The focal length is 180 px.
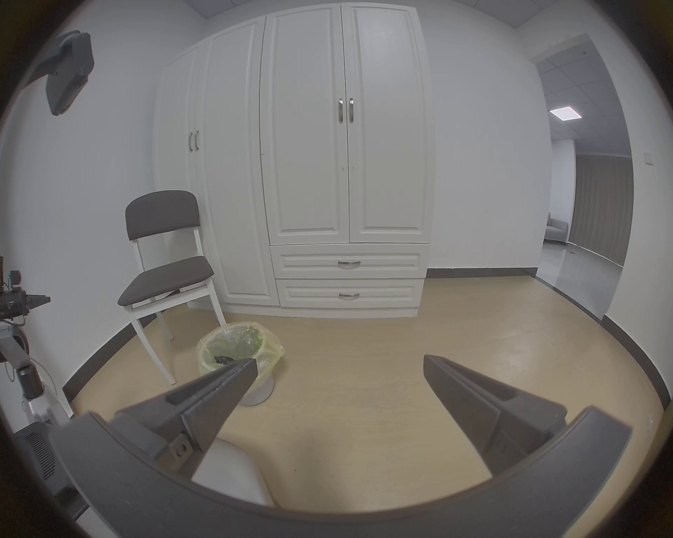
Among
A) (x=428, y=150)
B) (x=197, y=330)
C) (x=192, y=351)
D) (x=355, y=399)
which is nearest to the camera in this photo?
(x=355, y=399)

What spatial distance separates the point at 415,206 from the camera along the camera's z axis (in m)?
0.765

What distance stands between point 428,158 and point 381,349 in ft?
2.937

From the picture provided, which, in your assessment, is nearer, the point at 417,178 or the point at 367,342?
the point at 417,178

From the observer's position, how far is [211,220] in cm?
84.8

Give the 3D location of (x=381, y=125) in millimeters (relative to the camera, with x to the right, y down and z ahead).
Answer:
(194, -615, 641)

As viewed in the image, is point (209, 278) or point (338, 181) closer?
point (209, 278)

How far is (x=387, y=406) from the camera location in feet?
1.749

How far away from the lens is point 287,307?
1022 millimetres

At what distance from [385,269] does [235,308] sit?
3.101 ft

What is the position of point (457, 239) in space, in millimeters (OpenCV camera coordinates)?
(1011, -255, 1336)

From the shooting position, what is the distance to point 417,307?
37.94 inches

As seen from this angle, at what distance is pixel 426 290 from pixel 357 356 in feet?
2.722

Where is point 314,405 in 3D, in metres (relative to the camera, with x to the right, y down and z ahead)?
(-0.074, 0.481, 0.552)

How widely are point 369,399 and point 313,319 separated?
22.06 inches

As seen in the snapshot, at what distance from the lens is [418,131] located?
0.634 m

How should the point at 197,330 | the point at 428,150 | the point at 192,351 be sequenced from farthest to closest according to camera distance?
the point at 197,330
the point at 192,351
the point at 428,150

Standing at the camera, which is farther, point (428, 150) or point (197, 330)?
point (197, 330)

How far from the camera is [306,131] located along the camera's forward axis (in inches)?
26.43

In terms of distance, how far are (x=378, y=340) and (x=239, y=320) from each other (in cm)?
82.0

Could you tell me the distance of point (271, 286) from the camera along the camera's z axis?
3.200ft

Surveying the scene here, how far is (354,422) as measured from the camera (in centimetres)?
48.7

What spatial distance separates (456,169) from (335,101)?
105.4cm
